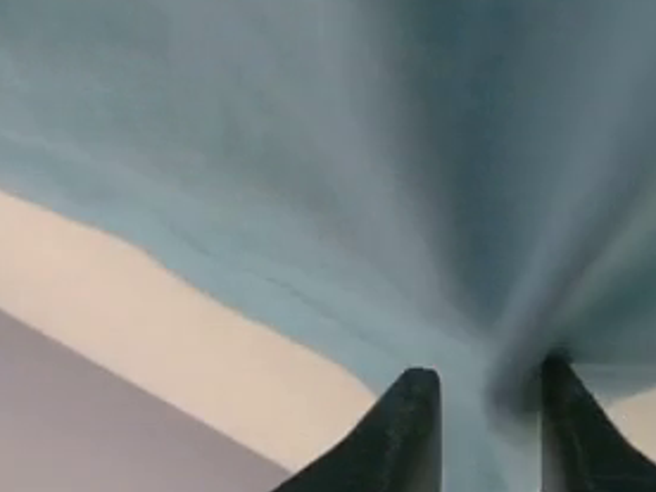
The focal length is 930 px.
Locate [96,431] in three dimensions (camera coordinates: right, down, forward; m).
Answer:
(-0.097, 0.079, 0.412)

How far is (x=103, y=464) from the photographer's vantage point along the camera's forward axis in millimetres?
408

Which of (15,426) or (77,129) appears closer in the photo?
(77,129)

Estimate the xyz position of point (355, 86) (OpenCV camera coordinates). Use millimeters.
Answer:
(4, -21, 124)

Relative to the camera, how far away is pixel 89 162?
0.19 m

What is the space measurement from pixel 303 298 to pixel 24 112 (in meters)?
0.06

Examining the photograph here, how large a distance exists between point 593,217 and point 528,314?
25 mm

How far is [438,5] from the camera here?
0.10m

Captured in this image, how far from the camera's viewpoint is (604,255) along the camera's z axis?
0.12 metres

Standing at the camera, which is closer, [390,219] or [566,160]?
[566,160]

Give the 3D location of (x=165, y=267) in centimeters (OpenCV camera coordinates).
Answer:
(-3.7, 0.5, 22.6)

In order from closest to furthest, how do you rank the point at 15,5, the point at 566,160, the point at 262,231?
1. the point at 566,160
2. the point at 15,5
3. the point at 262,231

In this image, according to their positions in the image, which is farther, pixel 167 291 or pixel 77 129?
pixel 167 291

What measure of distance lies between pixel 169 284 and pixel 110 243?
1.7 centimetres

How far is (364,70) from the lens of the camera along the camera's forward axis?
12.0 centimetres

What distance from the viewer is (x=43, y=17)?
15.5cm

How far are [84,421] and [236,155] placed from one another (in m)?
0.28

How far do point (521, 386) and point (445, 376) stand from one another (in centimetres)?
2.2

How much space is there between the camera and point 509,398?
0.15 meters

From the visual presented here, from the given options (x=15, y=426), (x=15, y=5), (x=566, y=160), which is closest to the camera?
(x=566, y=160)

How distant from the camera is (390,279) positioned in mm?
159

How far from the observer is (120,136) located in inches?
6.81

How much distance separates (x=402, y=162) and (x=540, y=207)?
21mm
